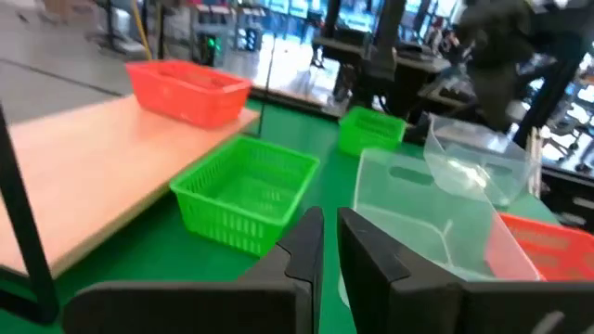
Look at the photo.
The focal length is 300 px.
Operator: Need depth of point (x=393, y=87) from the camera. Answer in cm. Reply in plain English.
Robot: The depth of point (x=393, y=87) is 100.1 centimetres.
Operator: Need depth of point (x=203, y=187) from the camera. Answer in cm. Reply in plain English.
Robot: The depth of point (x=203, y=187) is 32.6 centimetres.
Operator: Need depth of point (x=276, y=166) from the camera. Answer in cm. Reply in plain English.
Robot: The depth of point (x=276, y=166) is 39.3 centimetres.
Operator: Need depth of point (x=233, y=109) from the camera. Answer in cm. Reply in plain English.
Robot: The depth of point (x=233, y=109) is 44.8 centimetres.
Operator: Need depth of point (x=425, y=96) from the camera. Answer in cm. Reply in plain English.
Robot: The depth of point (x=425, y=96) is 93.6 centimetres.
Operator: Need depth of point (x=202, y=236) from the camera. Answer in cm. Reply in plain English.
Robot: The depth of point (x=202, y=236) is 29.4 centimetres.
